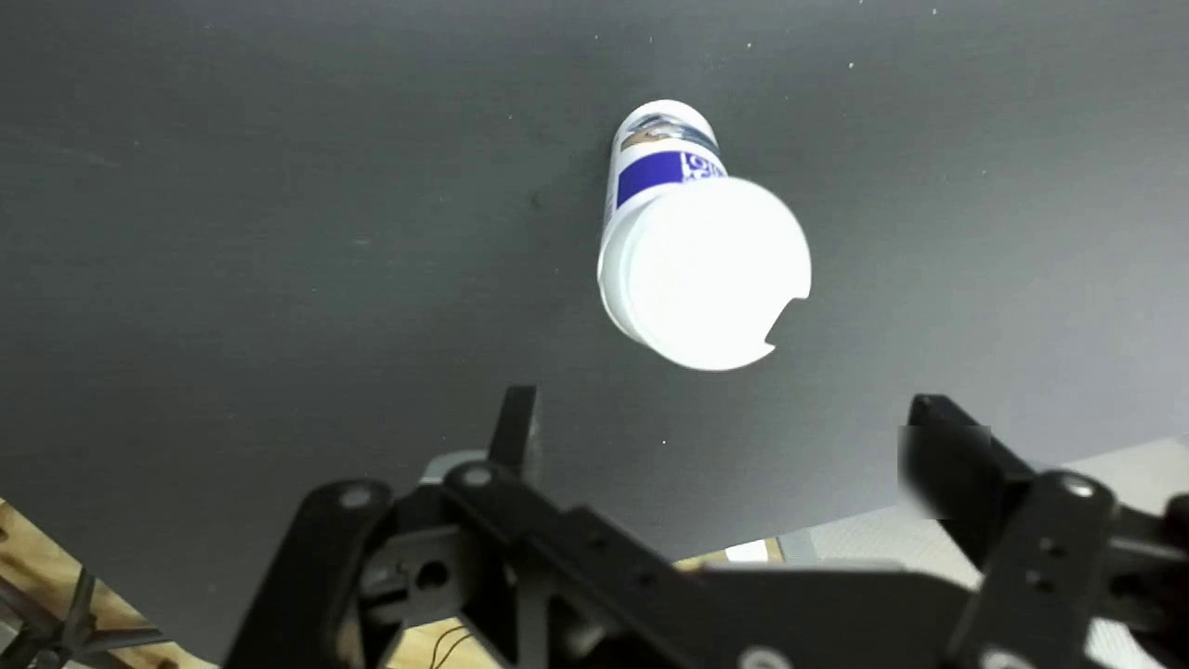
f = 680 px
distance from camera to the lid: 206 mm.
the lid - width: 58 mm.
